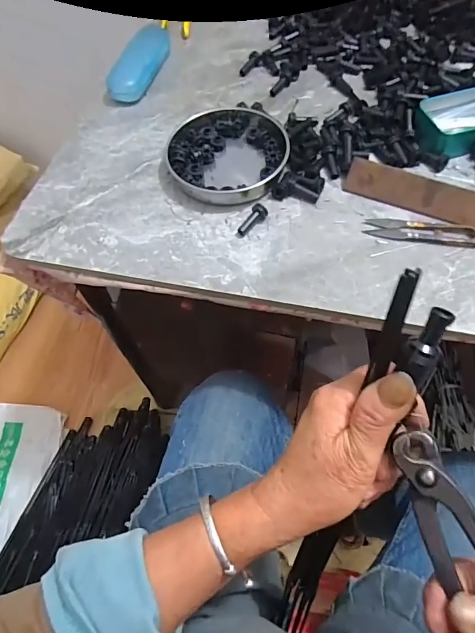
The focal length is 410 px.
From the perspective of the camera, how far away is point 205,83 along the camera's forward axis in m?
0.597

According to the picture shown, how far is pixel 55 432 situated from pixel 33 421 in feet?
0.236

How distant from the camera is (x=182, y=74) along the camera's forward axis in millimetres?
612

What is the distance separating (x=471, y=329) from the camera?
37.9cm

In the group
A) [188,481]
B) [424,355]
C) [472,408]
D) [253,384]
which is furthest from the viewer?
[472,408]

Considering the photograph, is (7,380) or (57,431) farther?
(7,380)

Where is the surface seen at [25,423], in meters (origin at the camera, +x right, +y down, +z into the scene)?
(-0.576, 0.291, 1.110)

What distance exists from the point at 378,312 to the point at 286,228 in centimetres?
13.5

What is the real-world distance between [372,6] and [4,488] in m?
1.297

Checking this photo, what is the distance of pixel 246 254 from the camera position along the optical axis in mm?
427

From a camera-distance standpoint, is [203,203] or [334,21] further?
[334,21]

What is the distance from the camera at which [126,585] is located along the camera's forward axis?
0.243 metres

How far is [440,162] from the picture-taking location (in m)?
0.470

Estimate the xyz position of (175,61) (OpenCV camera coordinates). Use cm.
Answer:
(-9.5, -39.3, 63.1)

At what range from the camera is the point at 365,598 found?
0.452 meters

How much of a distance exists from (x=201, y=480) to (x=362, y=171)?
38.7 centimetres

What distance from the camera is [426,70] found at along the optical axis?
56.2 cm

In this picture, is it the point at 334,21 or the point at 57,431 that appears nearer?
the point at 334,21

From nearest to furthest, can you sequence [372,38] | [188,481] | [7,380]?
[188,481], [372,38], [7,380]

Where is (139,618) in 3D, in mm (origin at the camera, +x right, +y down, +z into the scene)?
(-56, 174, 235)

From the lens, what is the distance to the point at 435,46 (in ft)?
1.979

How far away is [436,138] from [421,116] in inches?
1.35

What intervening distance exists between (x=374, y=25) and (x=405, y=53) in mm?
78
